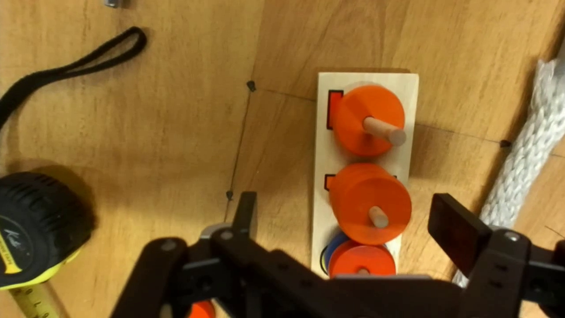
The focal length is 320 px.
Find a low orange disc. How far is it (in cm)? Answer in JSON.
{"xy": [369, 102], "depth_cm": 16.7}
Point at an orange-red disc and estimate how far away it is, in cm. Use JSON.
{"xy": [359, 257], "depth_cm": 17.4}
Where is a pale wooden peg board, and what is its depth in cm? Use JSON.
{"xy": [401, 83], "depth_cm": 17.6}
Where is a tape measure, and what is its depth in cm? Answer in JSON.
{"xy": [46, 215], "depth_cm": 17.0}
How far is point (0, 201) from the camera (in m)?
0.166
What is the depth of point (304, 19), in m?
0.176
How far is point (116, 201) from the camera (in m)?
0.203
